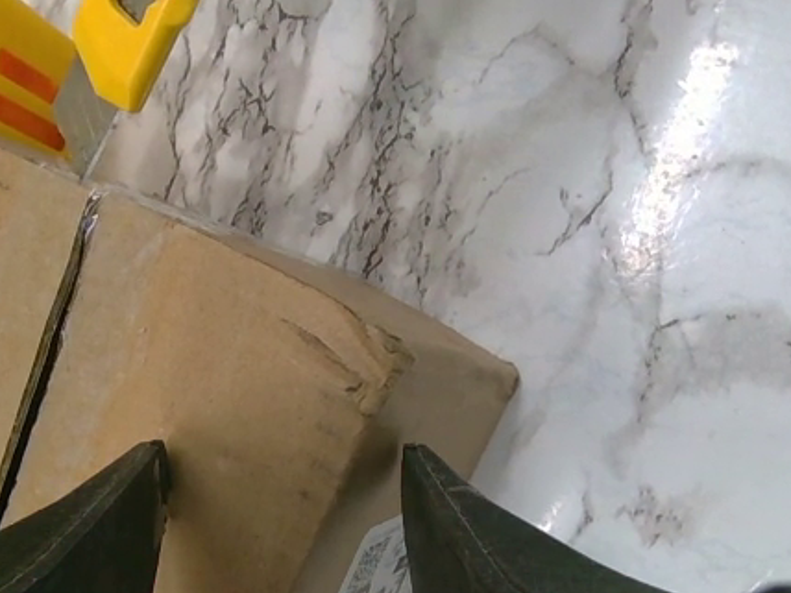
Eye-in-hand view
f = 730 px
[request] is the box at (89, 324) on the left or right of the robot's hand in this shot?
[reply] Left.
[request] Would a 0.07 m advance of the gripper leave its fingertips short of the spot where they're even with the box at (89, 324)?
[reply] Nope.
